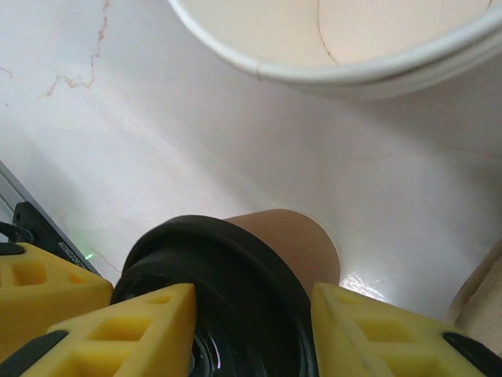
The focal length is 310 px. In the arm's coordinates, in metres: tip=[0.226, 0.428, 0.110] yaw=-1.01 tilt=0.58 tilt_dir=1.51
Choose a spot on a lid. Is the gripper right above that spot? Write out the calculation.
Lid: pixel (220, 268)
Spot straight below the gripper: (253, 298)
Gap right in the picture ~ -0.010 m
Gap up in the picture ~ 0.009 m
Picture right, in the arm's axes = (cos(yaw), sin(yaw)) = (cos(-1.01), sin(-1.01)) = (0.532, -0.847)
Picture up, in the arm's axes = (-sin(yaw), cos(yaw)) = (0.847, 0.532)
Move = gap right * picture right + gap up * picture up = -0.010 * (0.532, -0.847) + 0.009 * (0.847, 0.532) = (0.002, 0.013) m
New position = tip + move = (0.226, 0.428) + (0.002, 0.013) = (0.228, 0.441) m
Distance to move = sqrt(0.002**2 + 0.013**2) = 0.013 m
Lined up (within 0.02 m)? 0.013 < 0.02, so yes
